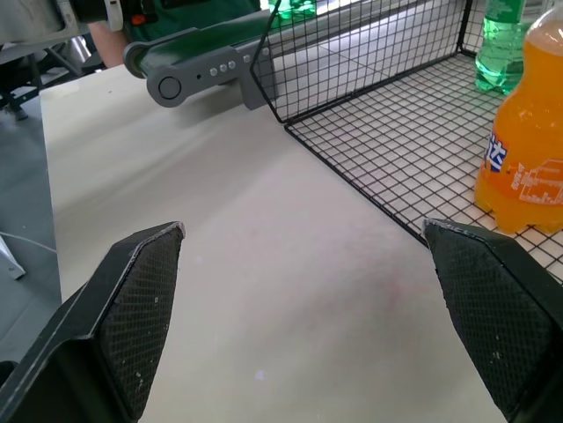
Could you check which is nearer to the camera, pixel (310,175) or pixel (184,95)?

Pixel (310,175).

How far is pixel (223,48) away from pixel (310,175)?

17.6 centimetres.

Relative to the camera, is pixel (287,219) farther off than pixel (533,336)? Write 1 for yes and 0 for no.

1

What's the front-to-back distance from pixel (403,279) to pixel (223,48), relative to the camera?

14.5 centimetres.

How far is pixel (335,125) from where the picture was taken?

36.3 centimetres.

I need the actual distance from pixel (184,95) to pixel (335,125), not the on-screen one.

16.1 centimetres.

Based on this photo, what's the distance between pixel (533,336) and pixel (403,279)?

16.5 centimetres.

